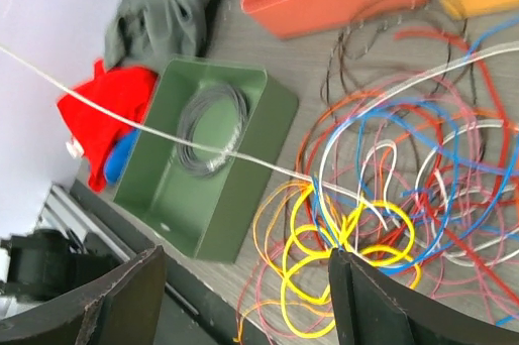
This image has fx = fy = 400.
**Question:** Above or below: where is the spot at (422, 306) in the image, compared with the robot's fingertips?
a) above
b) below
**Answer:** b

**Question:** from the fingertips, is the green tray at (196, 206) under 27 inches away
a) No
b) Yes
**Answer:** b

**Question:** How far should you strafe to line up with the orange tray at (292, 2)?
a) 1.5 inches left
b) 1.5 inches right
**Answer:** b

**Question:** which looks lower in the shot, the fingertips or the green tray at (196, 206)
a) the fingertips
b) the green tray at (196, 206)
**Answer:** a

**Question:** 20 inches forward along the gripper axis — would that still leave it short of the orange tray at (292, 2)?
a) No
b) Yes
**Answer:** a

